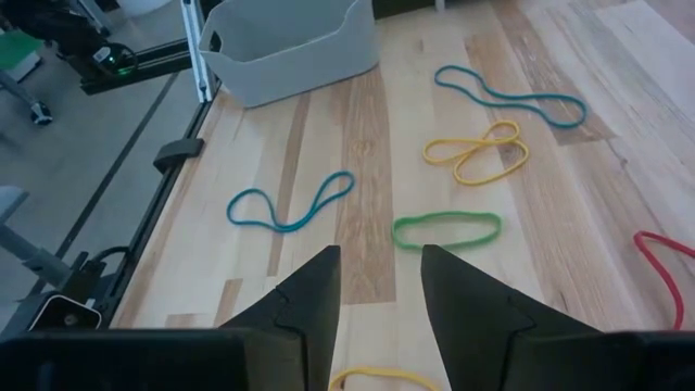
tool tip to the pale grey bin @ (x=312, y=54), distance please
12.3 in
